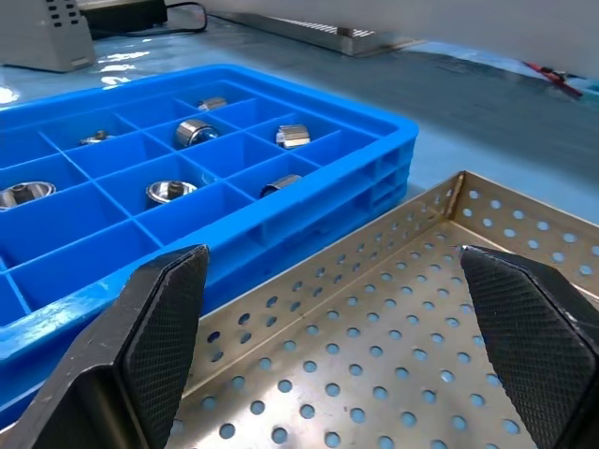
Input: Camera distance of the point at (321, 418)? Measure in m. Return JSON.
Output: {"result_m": 0.150}
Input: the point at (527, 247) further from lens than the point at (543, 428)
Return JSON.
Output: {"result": true}
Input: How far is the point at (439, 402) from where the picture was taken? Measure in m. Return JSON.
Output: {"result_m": 0.157}
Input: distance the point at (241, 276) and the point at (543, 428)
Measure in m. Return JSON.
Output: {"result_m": 0.128}
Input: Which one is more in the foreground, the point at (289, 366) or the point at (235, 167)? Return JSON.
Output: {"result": "point at (289, 366)"}
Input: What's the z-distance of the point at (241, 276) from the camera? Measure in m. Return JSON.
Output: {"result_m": 0.173}
